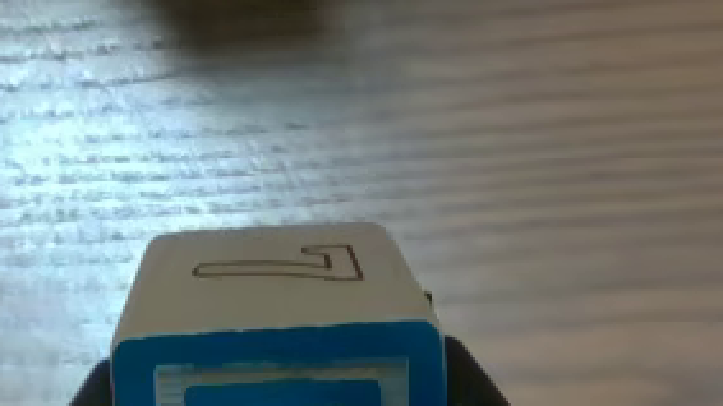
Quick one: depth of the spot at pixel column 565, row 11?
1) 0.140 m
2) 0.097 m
1)
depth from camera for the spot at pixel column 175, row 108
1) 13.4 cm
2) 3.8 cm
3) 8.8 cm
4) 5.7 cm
1)
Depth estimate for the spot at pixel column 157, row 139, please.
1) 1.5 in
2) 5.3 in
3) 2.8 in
2)
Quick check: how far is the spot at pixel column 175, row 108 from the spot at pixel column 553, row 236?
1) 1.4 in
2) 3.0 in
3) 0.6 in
2)
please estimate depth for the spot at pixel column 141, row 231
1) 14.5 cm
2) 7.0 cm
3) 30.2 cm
1)
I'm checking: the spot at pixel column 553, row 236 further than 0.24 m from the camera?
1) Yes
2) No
2)
